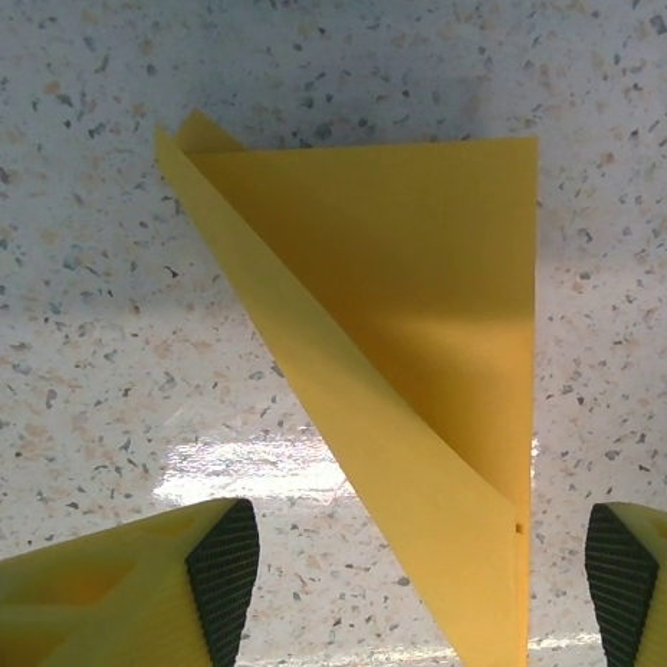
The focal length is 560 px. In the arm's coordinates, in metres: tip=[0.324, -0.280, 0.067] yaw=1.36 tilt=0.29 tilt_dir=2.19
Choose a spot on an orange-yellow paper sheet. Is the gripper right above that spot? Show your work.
Orange-yellow paper sheet: at (377, 263)
Going straight down, the gripper lands at: (385, 414)
Gap right in the picture ≈ -0.001 m
Gap up in the picture ≈ 0.037 m
Picture right, in the arm's axes = (cos(yaw), sin(yaw)) = (cos(1.36), sin(1.36)) = (0.209, 0.978)
Picture up, in the arm's axes = (-sin(yaw), cos(yaw)) = (-0.978, 0.209)
Move = gap right × picture right + gap up × picture up = -0.001 × (0.209, 0.978) + 0.037 × (-0.978, 0.209) = (-0.036, 0.007) m
Target = tip + move = (0.324, -0.280) + (-0.036, 0.007) = (0.288, -0.273) m
Length of the move = √((-0.036)² + 0.007²) = 0.037 m
Lined up (within 0.02 m)? 0.037 ≥ 0.02, so no
